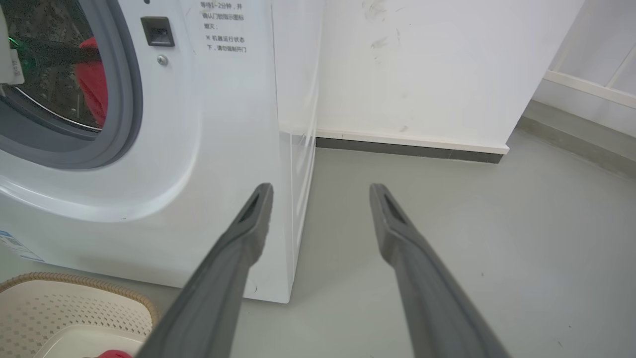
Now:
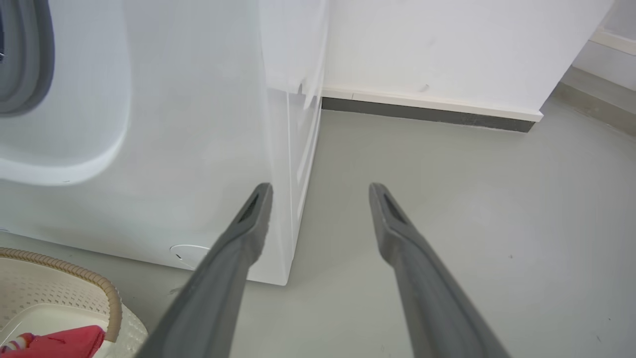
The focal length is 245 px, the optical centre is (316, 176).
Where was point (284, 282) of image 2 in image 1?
[286, 300]
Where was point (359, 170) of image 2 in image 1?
[351, 201]
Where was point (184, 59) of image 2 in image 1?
[233, 146]
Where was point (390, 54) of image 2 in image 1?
[373, 102]
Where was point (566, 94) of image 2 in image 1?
[532, 127]
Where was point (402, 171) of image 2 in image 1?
hidden
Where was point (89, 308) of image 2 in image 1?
[125, 329]
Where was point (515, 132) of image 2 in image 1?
[486, 163]
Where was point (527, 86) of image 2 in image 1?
[491, 125]
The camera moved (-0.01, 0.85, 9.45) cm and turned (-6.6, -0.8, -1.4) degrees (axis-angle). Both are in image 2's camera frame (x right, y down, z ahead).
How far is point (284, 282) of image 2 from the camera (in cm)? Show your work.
Match in image 1: (286, 300)
Lens distortion: small
With the camera's turn undone = (286, 300) rotated by (6.6, 0.8, 1.4) degrees = (288, 266)
Shift in y = 266 - 282 = -16 px
Pixels from centre = 266 - 176 = 90 px
Depth = (focal length * move down - pixels from centre * move ahead) / shift = (245 * 0.85 - 90 * 9.45) / (-16) = (208.25 - 850.5) / (-16) = -642.25 / (-16) = 40.1 cm
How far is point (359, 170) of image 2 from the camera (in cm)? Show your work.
Match in image 1: (351, 201)
Lens distortion: small
With the camera's turn undone = (351, 201) rotated by (6.6, 0.8, 1.4) degrees = (354, 174)
Shift in x = 354 - 359 = -5 px, too small to triangulate
Depth by eye: about 63.5 cm
